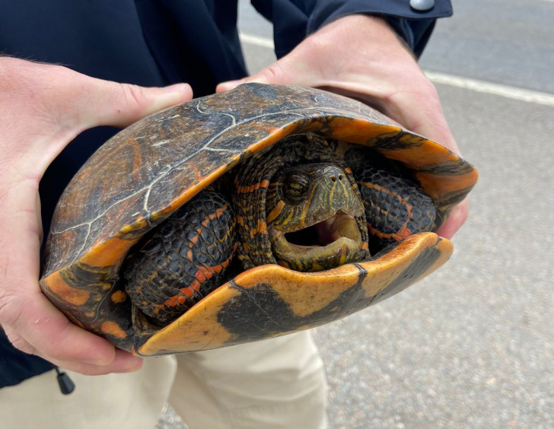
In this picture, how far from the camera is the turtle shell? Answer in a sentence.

It's about 349 mm away.

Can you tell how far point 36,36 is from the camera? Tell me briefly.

Depth: 410 mm.

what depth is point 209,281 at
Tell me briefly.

Approximately 368 mm.

